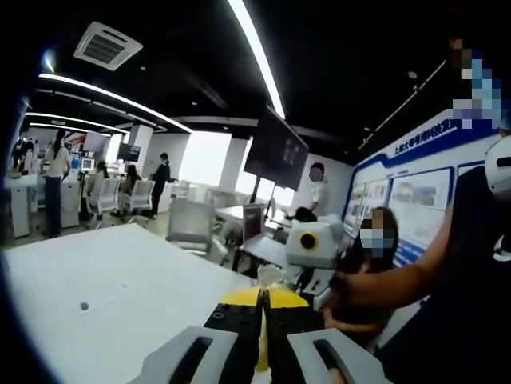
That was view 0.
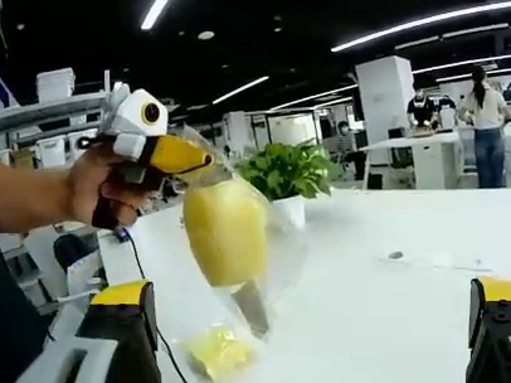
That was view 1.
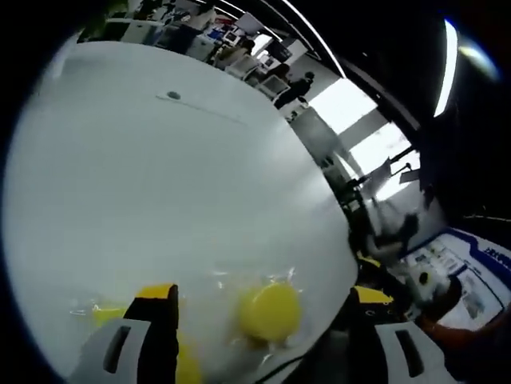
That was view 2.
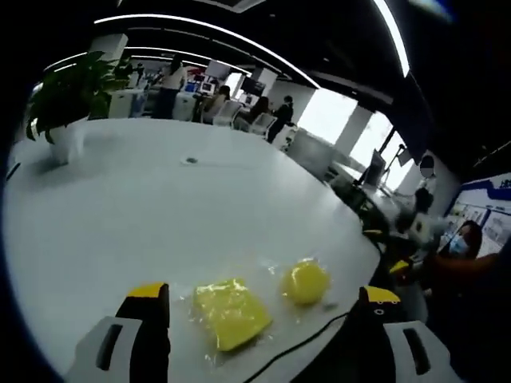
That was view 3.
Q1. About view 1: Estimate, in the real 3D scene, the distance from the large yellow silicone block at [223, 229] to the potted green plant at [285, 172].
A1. Approximately 0.73 m.

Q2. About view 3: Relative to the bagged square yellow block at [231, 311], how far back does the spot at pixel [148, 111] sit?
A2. Approximately 1.80 m.

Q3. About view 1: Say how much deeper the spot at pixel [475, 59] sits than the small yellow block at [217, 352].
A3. Approximately 3.64 m.

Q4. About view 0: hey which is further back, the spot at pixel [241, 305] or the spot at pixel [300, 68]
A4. The spot at pixel [300, 68].

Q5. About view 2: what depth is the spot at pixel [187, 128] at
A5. Approximately 0.28 m.

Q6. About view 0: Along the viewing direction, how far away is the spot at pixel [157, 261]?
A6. Approximately 0.69 m.

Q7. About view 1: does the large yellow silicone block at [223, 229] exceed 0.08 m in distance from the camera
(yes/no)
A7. Yes.

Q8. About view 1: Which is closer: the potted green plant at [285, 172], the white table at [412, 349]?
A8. The white table.

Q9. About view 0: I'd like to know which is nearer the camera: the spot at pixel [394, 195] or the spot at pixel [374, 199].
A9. The spot at pixel [394, 195].

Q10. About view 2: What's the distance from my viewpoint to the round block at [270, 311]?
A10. Approximately 0.16 m.

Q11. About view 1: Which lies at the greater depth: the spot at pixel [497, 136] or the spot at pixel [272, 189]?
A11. The spot at pixel [497, 136].

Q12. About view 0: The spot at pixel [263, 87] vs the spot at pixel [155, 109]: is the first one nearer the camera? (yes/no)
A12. Yes.

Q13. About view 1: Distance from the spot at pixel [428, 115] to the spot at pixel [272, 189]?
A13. Approximately 3.77 m.

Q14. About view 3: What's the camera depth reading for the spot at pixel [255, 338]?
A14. Approximately 0.19 m.

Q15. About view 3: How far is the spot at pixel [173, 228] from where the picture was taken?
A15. Approximately 0.28 m.

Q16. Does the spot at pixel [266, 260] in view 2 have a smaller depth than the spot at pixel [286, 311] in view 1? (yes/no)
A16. Yes.

